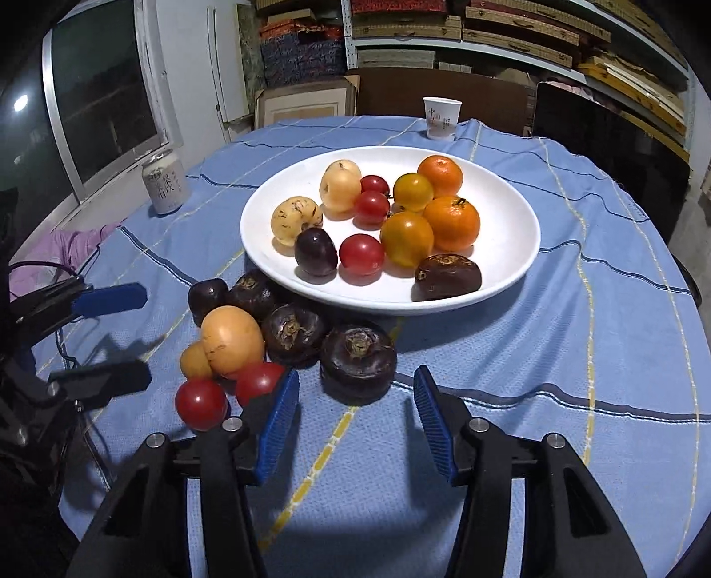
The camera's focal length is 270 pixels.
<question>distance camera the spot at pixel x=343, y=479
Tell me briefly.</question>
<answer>The camera sees the spot at pixel x=343, y=479 at a depth of 11 centimeters.</answer>
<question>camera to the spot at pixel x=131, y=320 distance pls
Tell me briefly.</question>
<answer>In this image, the depth of the spot at pixel x=131, y=320 is roughly 19 centimeters.</answer>
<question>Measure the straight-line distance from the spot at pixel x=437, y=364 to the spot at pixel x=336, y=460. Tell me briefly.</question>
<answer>From the spot at pixel x=437, y=364 to the spot at pixel x=336, y=460 it is 8 centimeters.</answer>
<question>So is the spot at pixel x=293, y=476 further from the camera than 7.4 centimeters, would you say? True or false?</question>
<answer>True.</answer>
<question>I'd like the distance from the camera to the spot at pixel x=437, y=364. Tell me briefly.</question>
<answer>In camera coordinates, the spot at pixel x=437, y=364 has a depth of 15 centimeters.</answer>
